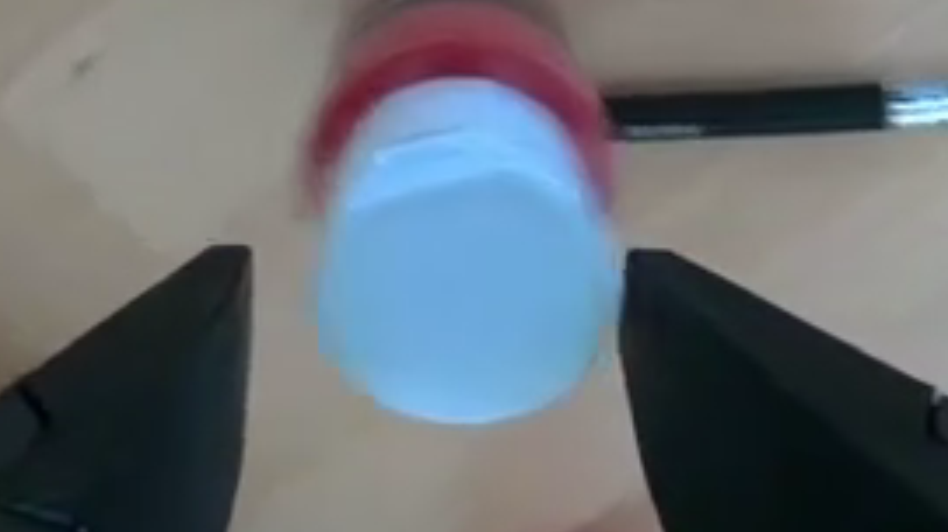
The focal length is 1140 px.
Can I get the width of the white cap located at (470, 257)?
=> 0.026 metres
What's the distance to the white cap located at (470, 257) from the camera position?
=> 0.099 metres
